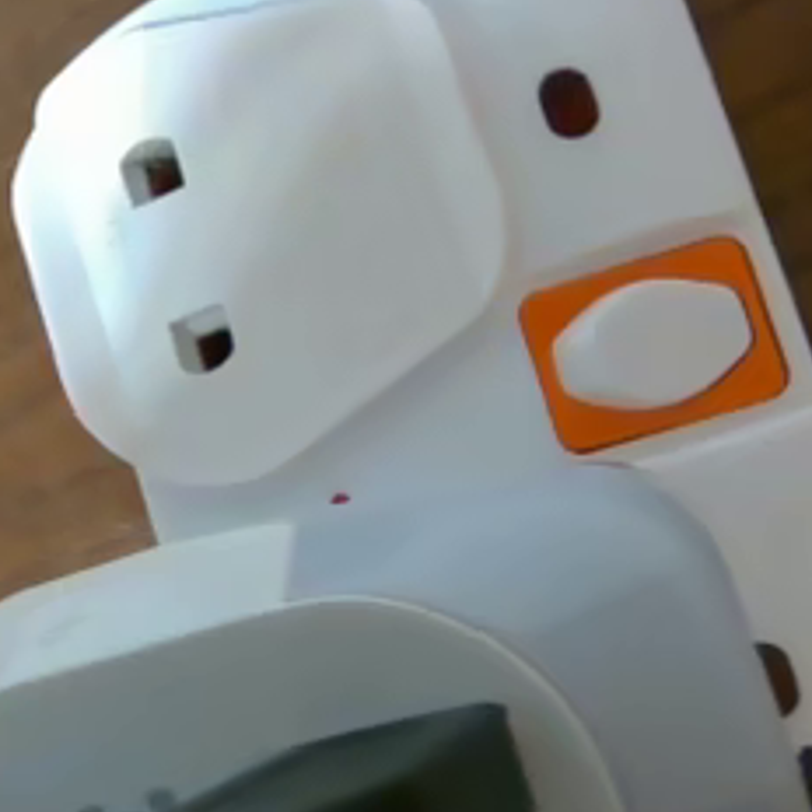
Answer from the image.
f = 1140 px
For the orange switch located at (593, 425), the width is 2.1 centimeters.
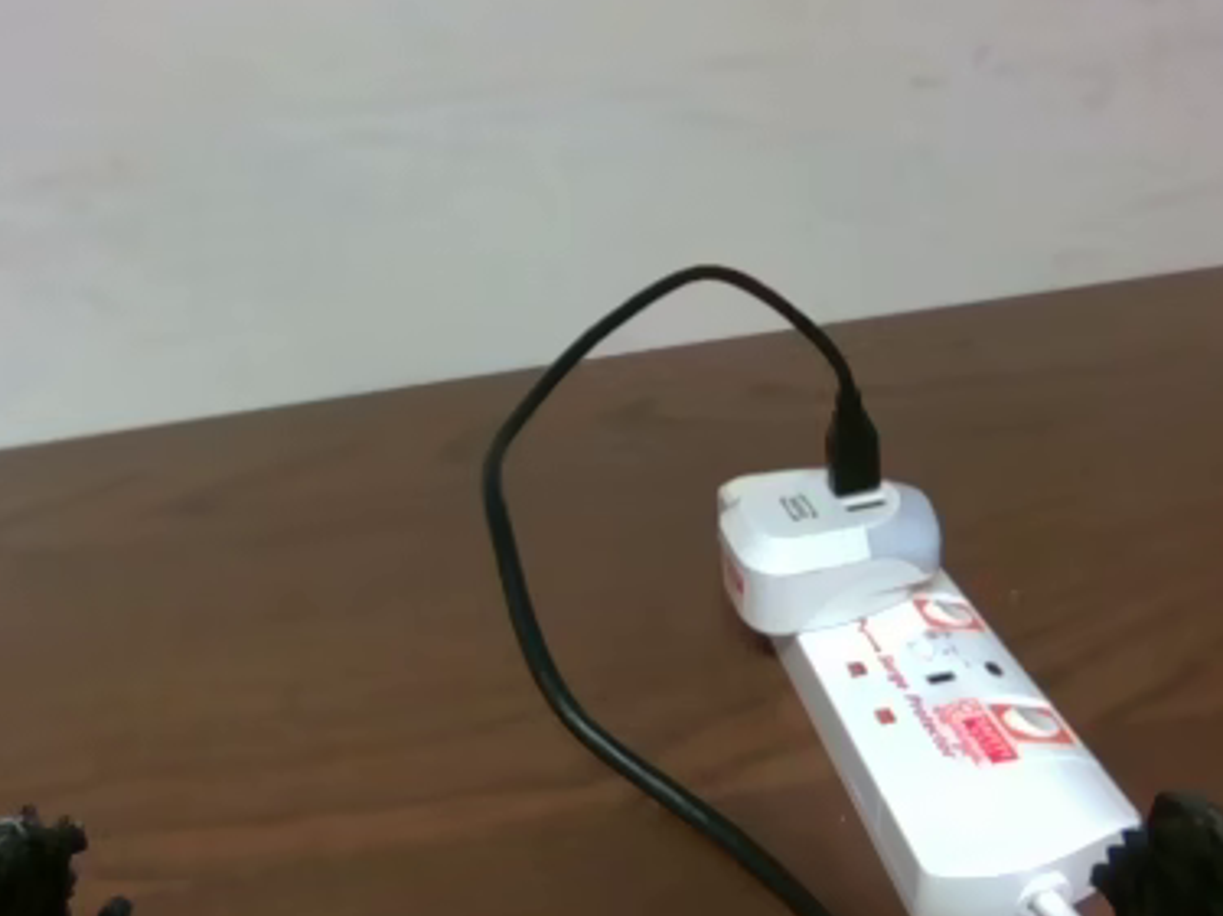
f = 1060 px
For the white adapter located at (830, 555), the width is 4.9 centimeters.
